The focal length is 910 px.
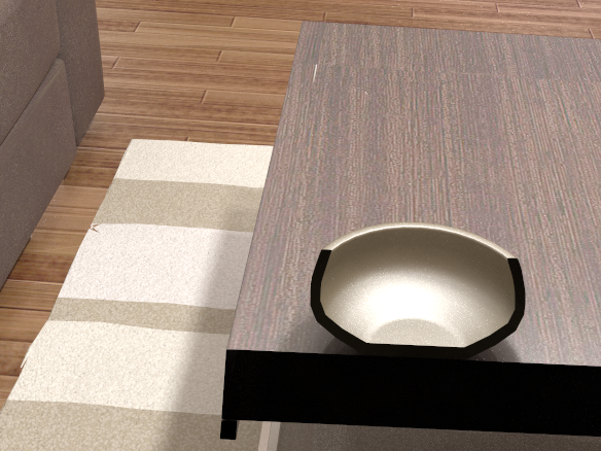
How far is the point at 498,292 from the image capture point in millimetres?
884

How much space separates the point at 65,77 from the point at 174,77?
610 millimetres

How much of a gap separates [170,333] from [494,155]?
78 centimetres

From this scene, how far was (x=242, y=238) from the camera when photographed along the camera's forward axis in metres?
1.94

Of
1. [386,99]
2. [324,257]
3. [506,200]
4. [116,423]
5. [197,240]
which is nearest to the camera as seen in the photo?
[324,257]

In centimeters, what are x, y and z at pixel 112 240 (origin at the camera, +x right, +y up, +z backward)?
(-40, -3, -194)

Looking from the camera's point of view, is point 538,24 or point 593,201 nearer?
point 593,201

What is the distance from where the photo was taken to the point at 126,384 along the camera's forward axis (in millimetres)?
1595

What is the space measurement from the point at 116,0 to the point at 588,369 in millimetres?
2428

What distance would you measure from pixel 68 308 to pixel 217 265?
0.31m

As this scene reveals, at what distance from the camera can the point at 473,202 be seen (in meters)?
1.08

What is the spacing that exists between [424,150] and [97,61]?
125cm

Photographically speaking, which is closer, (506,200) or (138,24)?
(506,200)

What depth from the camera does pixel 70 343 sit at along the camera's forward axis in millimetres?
1681

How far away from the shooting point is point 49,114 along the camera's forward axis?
1902 millimetres

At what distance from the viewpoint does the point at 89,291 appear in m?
1.80

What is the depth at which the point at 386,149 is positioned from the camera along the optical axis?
118 centimetres

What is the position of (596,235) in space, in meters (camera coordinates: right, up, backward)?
(0.34, -0.01, -1.03)

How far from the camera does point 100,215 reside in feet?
6.59

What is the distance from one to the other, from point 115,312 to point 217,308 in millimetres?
192

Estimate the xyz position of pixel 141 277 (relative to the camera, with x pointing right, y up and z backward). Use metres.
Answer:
(-0.32, -0.10, -1.84)

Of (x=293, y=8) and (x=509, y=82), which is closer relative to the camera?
(x=509, y=82)

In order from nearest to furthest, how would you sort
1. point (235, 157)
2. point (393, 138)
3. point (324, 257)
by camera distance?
1. point (324, 257)
2. point (393, 138)
3. point (235, 157)
